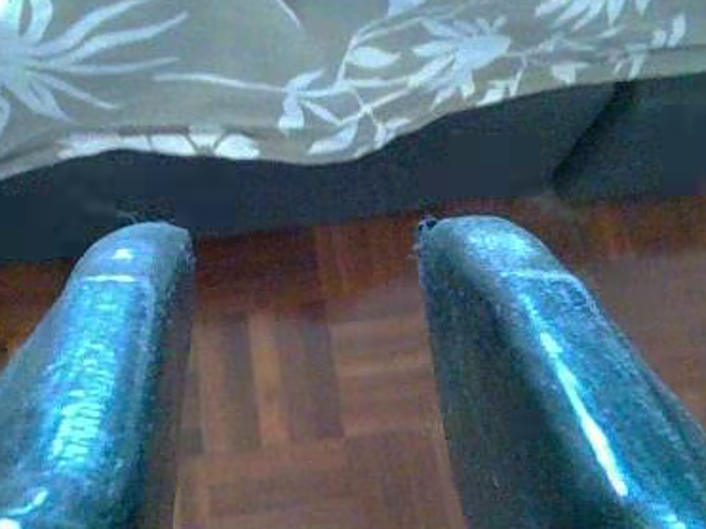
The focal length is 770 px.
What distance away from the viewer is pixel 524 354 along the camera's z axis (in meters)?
0.070

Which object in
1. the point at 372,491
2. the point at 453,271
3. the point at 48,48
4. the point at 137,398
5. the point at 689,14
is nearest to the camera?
the point at 137,398

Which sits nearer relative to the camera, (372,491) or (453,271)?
(453,271)

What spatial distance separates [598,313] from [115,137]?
0.459 m

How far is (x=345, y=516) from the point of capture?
0.712 metres

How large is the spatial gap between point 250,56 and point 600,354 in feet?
1.350

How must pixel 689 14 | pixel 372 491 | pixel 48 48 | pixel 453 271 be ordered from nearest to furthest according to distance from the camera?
pixel 453 271 → pixel 48 48 → pixel 689 14 → pixel 372 491

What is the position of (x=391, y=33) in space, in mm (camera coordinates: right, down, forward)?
(23, -140, 455)

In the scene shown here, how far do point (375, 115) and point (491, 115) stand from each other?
11.3 centimetres

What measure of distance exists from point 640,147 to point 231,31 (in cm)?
39.4

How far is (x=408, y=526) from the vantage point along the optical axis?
712 mm

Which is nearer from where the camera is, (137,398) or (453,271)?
(137,398)

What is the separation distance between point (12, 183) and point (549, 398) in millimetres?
570

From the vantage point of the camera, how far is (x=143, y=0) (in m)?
0.399

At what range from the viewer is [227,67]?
1.485ft

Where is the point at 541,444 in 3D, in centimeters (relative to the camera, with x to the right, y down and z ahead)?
(1.5, 1.5, 6.6)

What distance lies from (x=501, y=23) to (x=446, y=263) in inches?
16.18

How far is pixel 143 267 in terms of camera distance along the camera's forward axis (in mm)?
79

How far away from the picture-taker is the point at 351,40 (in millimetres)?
453

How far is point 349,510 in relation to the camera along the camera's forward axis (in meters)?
0.713

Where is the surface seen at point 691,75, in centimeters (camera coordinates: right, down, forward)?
(24.1, -13.5, 54.8)

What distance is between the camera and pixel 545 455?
0.214 ft

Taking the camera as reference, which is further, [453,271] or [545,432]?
[453,271]
